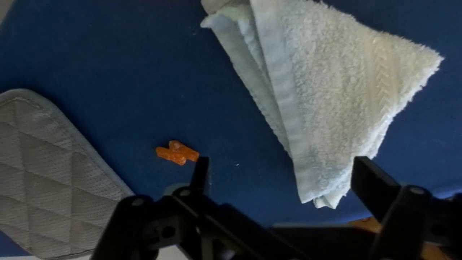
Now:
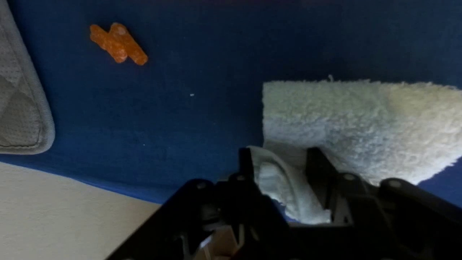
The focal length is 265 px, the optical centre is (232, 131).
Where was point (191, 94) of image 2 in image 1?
[237, 164]
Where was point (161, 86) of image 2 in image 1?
[214, 166]
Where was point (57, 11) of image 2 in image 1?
[131, 148]
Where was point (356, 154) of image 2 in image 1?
hidden
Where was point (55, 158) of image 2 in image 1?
hidden
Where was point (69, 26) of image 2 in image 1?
[141, 153]
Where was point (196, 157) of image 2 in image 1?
[257, 202]
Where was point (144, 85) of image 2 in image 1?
hidden
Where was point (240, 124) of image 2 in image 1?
[279, 170]
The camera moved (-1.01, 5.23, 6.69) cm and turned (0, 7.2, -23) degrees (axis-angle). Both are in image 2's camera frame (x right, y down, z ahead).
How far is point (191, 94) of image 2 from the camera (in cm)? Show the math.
Same point in image 1: (237, 164)
Lens distortion: small
Without the rotation = (237, 164) rotated by (0, -7.2, 23) degrees = (191, 157)
Parallax in y = 157 - 94 = 63 px
Pixels from centre = 157 - 131 = 26 px
Depth = (focal length · move down - pixels from centre · move ahead) / parallax = (265 · 5.23 - 26 · 6.69) / 63 = (1385.95 - 173.94) / 63 = 1212.01 / 63 = 19.2 cm
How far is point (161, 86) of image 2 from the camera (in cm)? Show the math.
Same point in image 1: (214, 166)
Lens distortion: small
Without the rotation = (214, 166) rotated by (0, -7.2, 23) degrees = (168, 150)
Parallax in y = 150 - 86 = 64 px
Pixels from centre = 150 - 131 = 19 px
Depth = (focal length · move down - pixels from centre · move ahead) / parallax = (265 · 5.23 - 19 · 6.69) / 64 = (1385.95 - 127.11) / 64 = 1258.84 / 64 = 19.7 cm
